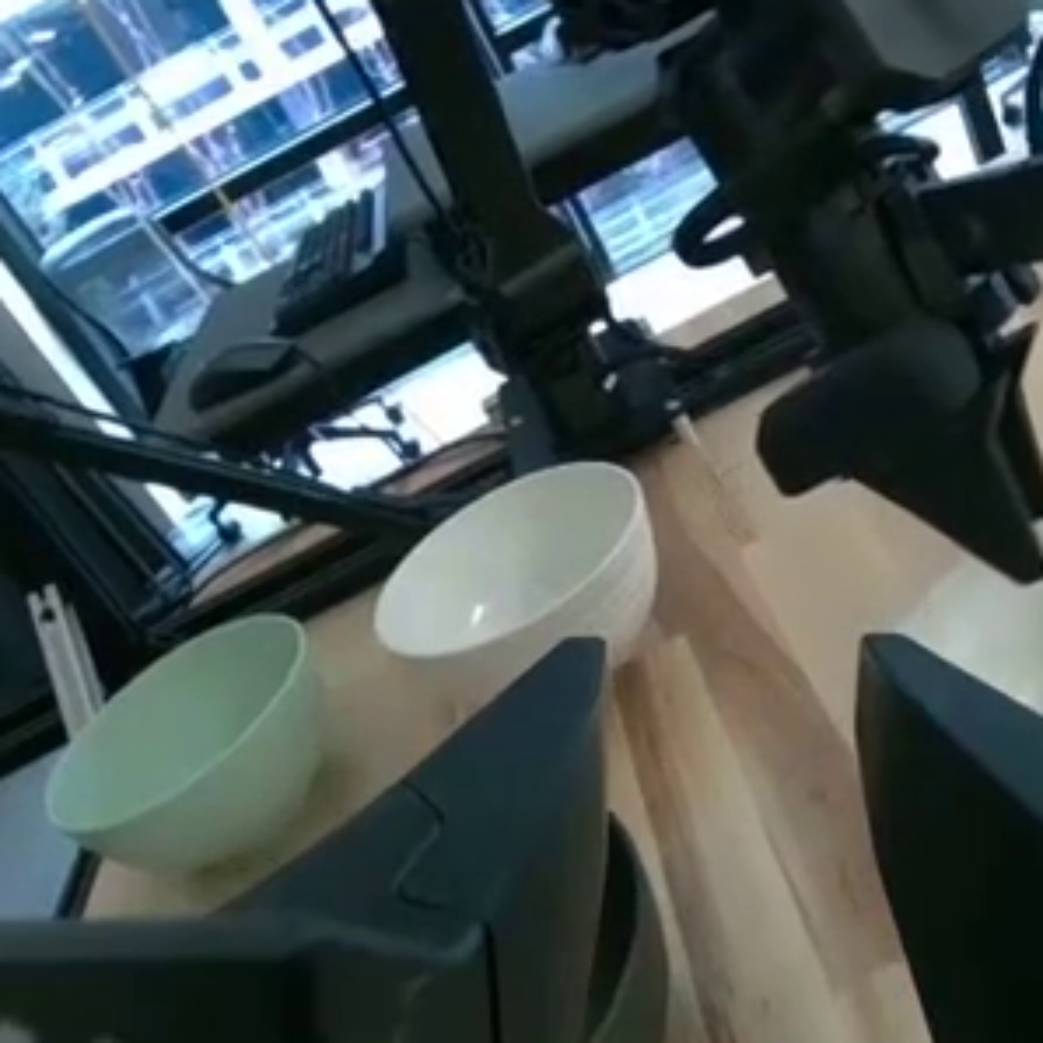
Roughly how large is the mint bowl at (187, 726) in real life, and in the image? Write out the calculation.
Physical span ~ 14.2 cm
Edges: (49, 816), (320, 703)
Apparent span = sqrt((320 - 49)**2 + (816 - 703)**2) = 294 px
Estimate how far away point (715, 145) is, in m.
0.37
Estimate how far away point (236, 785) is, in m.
0.54
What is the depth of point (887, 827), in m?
0.10
